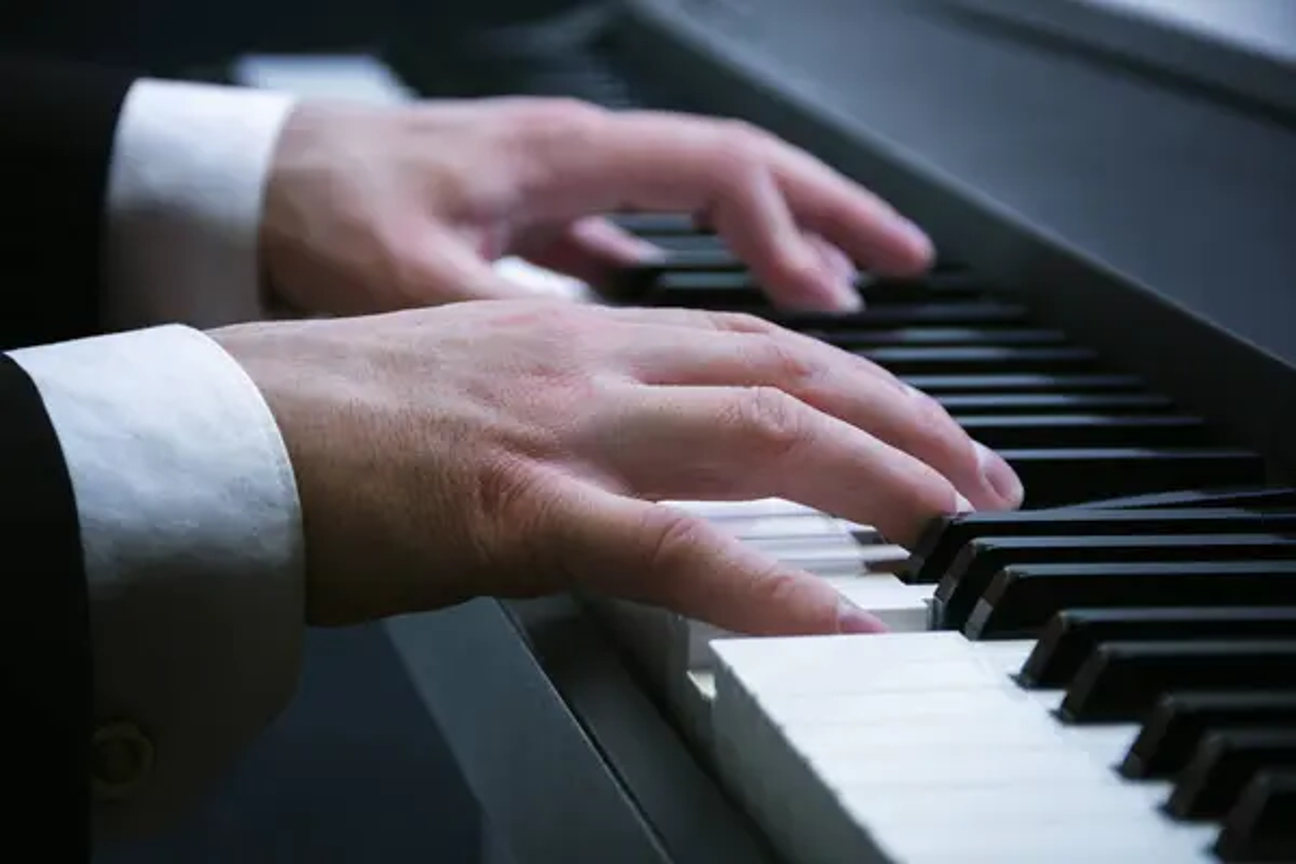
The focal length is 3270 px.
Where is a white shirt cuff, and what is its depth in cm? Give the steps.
Position in the image: (180, 551)
Edge pixels: (154, 331), (201, 785)
Span in the image = √((201 − 154)² + (785 − 331)²) = 456 px
Actual span ≈ 10.5 cm
Distance from the camera = focal length × actual span ÷ span in the image = 3270 × 10.5 ÷ 456 = 75.3 cm
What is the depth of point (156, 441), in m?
0.756
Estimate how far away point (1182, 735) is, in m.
0.632
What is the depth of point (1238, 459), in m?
0.808
